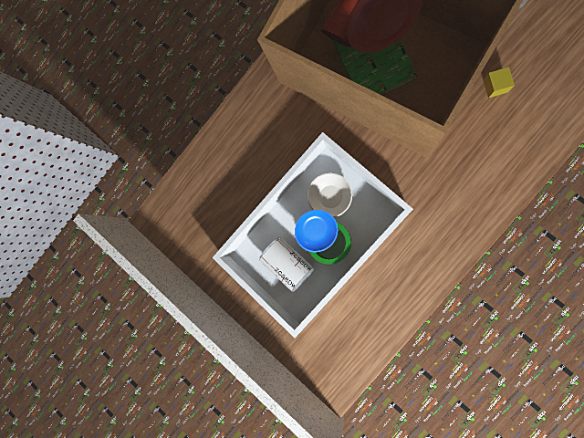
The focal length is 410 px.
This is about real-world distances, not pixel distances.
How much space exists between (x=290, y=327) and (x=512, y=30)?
834 millimetres

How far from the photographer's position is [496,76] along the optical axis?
2.901 feet

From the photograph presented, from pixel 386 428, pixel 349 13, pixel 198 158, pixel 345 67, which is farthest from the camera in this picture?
pixel 386 428

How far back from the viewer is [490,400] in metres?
1.494

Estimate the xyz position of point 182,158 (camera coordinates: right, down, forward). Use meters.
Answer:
(-0.282, -0.155, 1.045)

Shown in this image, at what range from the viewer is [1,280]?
5.681 ft

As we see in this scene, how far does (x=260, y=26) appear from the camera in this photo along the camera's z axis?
1.724 m

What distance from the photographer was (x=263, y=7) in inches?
67.95

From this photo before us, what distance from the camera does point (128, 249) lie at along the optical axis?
2.995 ft

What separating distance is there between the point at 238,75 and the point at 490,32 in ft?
3.572

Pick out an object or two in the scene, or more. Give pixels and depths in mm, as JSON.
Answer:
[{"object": "block", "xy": [498, 82], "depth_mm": 883}, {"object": "bowl", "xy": [316, 231], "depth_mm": 919}, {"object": "plate", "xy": [380, 23], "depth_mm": 845}]

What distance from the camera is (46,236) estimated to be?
1.772 meters

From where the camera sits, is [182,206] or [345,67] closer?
[345,67]

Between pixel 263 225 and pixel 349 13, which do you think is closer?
pixel 349 13

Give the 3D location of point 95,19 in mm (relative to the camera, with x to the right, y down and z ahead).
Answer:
(-897, -909, 1861)

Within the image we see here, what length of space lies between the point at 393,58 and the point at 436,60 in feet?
0.333

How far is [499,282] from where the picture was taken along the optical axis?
1.510m

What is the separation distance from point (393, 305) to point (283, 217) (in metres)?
0.329
